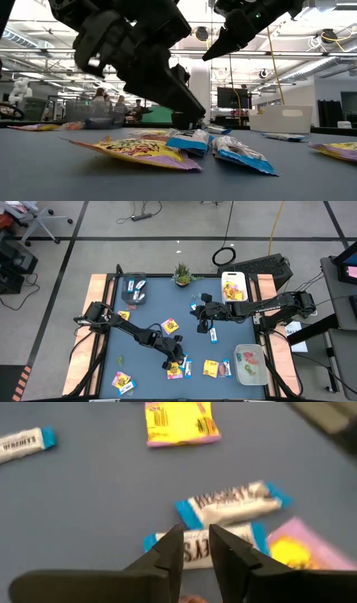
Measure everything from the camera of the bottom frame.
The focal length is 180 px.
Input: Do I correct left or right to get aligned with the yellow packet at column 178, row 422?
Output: Left
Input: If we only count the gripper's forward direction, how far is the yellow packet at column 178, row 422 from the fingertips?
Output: 4.8 in
